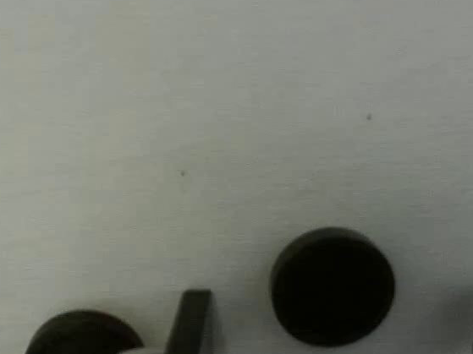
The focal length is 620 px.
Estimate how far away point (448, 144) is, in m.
0.148
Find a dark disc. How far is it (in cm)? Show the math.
Position in the image: (332, 287)
Endpoints: (287, 332), (374, 245)
Apparent span = √((374 - 287)² + (332 - 245)²) = 123 px
Real span ≈ 3.1 cm
Depth = focal length · real span / apparent span = 620 · 3.1 / 123 = 15.6 cm
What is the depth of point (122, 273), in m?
0.155
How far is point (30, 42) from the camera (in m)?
0.133
